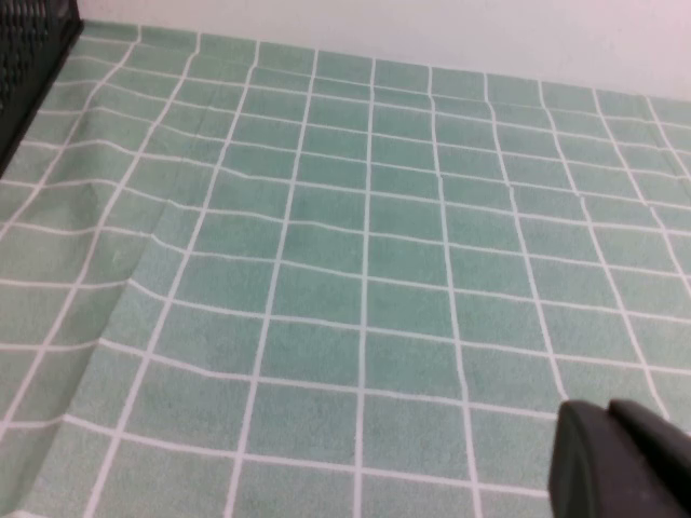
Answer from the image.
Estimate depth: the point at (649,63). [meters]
0.529 m
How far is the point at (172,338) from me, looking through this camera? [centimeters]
29.1 cm
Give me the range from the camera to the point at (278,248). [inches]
13.7 in
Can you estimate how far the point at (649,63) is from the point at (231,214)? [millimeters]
376 mm
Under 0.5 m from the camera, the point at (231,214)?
Yep
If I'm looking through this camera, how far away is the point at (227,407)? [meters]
0.271 m
